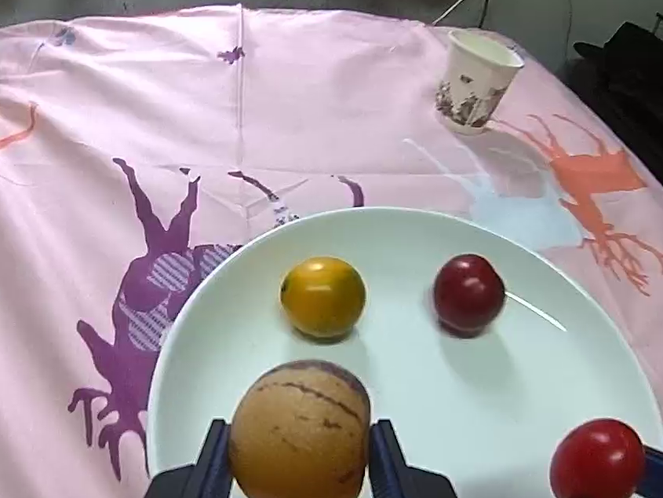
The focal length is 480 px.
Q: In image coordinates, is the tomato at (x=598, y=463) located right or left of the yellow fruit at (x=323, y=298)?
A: right
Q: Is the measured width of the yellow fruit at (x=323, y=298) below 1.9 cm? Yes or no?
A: No
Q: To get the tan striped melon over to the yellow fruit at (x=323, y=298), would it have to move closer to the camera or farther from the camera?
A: farther
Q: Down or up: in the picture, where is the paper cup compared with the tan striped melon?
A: up
